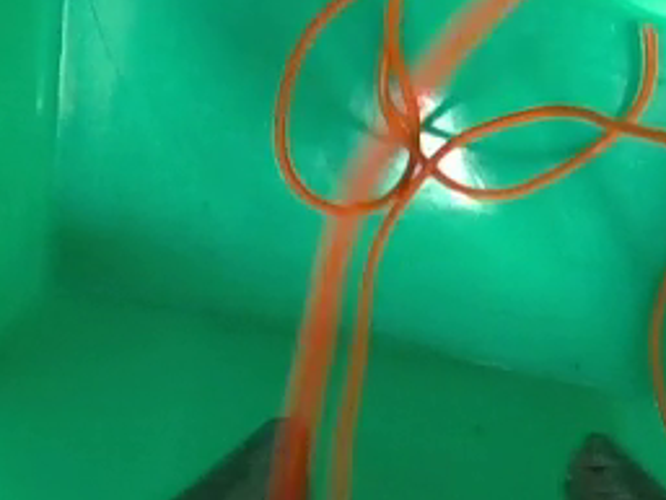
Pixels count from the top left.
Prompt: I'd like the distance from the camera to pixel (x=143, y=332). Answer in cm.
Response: Approx. 21 cm.

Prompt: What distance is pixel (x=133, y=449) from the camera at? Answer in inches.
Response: Approx. 7 in.

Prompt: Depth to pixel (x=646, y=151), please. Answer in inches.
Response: Approx. 8 in.

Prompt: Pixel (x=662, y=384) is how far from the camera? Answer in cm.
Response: Approx. 22 cm.

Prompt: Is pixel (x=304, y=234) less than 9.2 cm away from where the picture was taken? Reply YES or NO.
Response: NO.

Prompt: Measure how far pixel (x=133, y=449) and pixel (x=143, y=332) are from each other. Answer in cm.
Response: Approx. 3 cm.

